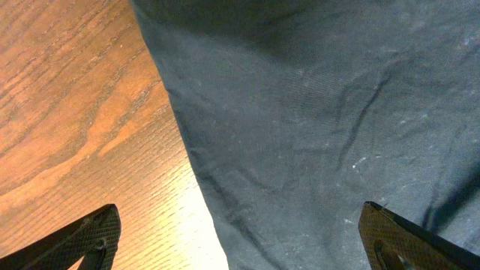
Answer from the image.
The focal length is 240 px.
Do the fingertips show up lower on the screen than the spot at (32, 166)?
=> yes
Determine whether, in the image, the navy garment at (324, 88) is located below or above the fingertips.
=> above
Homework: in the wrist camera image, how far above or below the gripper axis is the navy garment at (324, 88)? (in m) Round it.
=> 0.03m up
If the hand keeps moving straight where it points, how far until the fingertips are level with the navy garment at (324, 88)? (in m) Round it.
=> 0.10m
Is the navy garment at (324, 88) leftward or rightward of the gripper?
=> right
